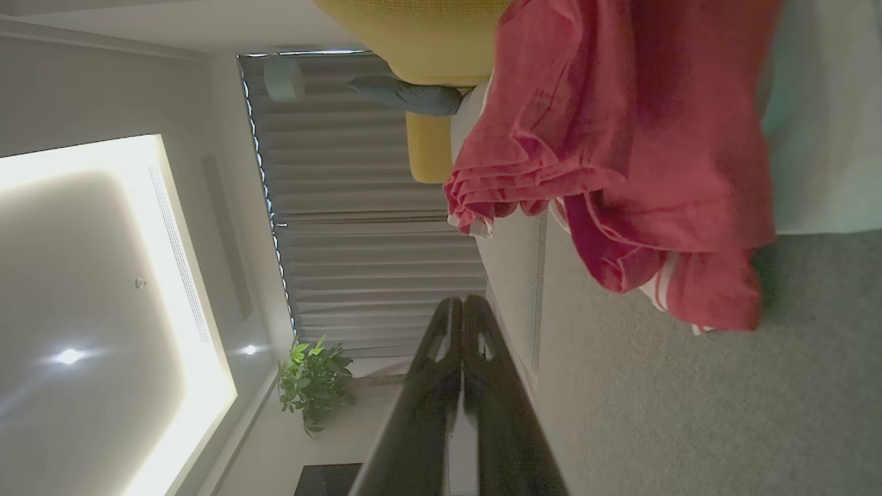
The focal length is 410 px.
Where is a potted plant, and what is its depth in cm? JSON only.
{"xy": [315, 380], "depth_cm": 354.8}
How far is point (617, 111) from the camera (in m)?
0.128
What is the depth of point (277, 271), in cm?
405.0
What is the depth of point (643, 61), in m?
0.135
